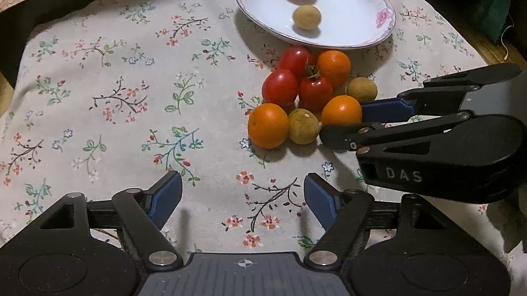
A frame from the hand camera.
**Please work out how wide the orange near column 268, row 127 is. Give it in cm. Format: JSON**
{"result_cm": 3.0}

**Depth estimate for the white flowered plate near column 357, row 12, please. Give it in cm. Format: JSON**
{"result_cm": 29.2}

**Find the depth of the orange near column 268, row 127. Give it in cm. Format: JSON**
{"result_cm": 19.0}

